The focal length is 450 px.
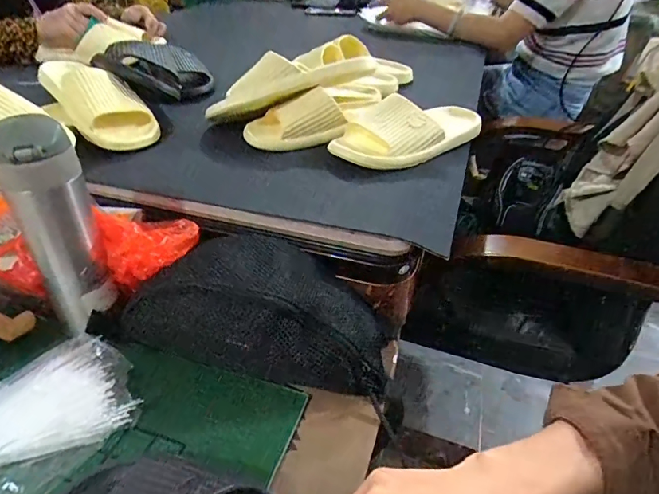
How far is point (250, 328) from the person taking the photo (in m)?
0.46

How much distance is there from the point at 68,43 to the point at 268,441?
1006 millimetres

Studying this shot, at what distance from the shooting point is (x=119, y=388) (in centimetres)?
40.3

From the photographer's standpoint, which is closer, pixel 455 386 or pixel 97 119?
pixel 97 119

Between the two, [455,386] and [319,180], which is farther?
[455,386]

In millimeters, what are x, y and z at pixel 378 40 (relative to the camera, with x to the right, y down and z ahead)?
(147, -614, 1327)

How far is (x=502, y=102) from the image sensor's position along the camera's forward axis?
147.3 cm

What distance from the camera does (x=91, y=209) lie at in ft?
1.44

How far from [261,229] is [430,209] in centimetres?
29.0

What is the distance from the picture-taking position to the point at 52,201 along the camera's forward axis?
40.4 centimetres

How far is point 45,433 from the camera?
377mm

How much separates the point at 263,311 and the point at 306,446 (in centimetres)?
13.8

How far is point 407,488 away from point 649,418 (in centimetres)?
18.8

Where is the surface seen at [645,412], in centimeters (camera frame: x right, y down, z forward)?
(22.9, 12.0, 32.4)

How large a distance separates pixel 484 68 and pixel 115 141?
4.383ft

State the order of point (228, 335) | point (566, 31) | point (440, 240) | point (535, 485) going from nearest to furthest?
point (535, 485) → point (228, 335) → point (440, 240) → point (566, 31)

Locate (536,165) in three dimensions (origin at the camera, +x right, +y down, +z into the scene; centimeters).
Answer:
(48.4, -19.1, 104.2)

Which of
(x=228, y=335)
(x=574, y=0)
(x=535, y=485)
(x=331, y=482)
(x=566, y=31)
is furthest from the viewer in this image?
(x=566, y=31)

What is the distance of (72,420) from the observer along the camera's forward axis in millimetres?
385

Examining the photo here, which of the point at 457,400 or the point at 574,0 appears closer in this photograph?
the point at 574,0

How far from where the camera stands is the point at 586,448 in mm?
304

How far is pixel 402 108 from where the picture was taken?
24.00 inches

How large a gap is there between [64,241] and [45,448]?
0.18 m
